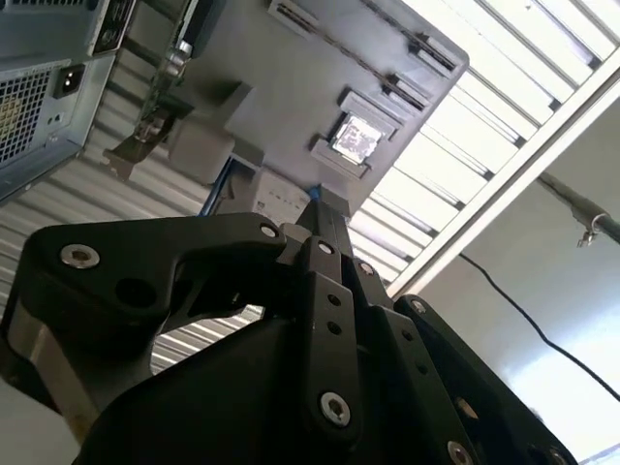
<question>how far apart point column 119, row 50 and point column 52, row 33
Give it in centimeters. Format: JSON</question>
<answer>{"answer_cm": 10.8}</answer>
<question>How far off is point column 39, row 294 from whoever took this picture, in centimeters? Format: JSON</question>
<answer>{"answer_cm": 6.5}</answer>
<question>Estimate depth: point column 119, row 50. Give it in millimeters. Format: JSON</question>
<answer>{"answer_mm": 311}</answer>
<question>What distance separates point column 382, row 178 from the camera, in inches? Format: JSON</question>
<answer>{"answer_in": 14.3}</answer>
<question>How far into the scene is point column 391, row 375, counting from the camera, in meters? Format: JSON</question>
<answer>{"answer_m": 0.080}</answer>
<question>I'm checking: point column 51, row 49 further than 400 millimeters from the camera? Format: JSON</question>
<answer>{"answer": false}</answer>
